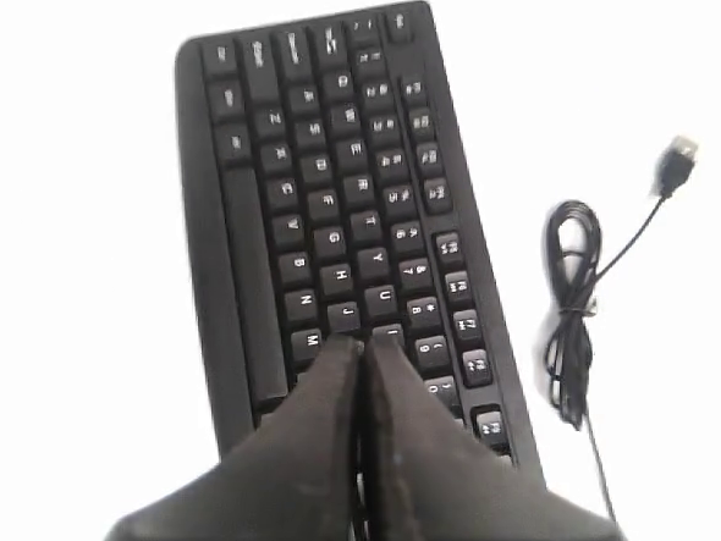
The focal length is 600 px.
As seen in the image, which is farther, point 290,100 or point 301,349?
point 290,100

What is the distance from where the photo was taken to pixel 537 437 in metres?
0.30

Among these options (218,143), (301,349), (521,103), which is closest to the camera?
(301,349)

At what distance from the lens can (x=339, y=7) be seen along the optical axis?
33.5 centimetres

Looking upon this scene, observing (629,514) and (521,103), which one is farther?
(521,103)

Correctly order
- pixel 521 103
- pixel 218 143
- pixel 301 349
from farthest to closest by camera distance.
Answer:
pixel 521 103 > pixel 218 143 > pixel 301 349

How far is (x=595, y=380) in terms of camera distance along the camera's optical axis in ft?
1.01

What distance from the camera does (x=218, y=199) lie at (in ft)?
0.97

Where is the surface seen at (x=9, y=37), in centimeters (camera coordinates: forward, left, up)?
(32.4, 19.2, 12.8)

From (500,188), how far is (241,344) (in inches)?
6.18

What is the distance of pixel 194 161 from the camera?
0.30 metres

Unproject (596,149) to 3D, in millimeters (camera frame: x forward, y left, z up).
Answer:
(328, -129, 66)

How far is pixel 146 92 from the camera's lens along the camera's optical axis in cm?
32.2

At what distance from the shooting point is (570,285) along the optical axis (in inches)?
12.19

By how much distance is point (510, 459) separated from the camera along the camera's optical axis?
0.907ft

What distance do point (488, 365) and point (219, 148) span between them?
0.17 m

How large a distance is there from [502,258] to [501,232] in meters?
0.01

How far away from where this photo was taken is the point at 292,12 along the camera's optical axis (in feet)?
1.09

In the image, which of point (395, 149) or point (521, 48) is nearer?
point (395, 149)

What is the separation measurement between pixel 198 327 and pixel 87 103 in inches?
5.44

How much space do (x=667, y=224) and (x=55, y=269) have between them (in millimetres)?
317

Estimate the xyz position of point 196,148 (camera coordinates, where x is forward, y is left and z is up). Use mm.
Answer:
(303, 83, 62)

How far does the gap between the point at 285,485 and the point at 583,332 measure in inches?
10.44
